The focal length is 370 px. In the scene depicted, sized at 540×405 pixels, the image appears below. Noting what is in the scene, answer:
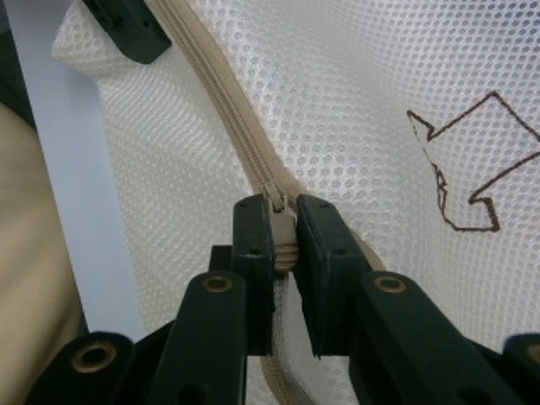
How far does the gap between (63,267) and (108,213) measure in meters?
0.059

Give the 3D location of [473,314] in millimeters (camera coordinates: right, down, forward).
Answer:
(80, 44, 148)

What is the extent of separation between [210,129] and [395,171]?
0.209ft

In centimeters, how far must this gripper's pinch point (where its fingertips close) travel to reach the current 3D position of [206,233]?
2.9

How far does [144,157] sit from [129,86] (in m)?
0.042

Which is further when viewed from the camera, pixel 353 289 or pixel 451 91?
pixel 451 91

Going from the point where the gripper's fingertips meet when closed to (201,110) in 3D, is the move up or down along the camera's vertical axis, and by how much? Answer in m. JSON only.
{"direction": "up", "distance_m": 0.043}

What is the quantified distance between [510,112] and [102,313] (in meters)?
0.209

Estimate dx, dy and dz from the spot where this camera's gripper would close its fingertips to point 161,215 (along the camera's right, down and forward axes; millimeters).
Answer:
(-45, -3, 30)

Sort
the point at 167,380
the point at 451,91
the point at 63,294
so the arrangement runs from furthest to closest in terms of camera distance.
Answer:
the point at 63,294 → the point at 451,91 → the point at 167,380

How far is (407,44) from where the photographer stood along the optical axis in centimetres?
18.6

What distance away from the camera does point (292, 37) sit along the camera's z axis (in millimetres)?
134

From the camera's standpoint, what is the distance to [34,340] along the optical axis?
0.189m

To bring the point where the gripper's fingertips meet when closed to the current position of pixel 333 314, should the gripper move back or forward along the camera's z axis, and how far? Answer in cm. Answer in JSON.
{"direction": "back", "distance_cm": 3.6}

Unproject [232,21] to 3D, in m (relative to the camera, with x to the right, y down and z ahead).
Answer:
(-0.013, -0.060, 0.120)

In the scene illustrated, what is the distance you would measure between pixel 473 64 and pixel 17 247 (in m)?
0.260

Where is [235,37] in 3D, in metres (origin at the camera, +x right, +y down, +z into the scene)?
(-0.011, -0.053, 0.118)

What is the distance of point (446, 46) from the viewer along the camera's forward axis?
18.2 centimetres

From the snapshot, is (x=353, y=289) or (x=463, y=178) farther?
(x=463, y=178)

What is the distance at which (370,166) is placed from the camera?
0.111m

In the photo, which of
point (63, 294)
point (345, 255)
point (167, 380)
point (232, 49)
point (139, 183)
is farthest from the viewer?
point (63, 294)

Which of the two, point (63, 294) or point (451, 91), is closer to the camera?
point (451, 91)

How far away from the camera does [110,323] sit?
168 millimetres

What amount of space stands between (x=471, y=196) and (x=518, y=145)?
0.099 ft

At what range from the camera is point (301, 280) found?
0.090 metres

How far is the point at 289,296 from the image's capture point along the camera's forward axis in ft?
0.321

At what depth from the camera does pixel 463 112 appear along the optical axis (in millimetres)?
174
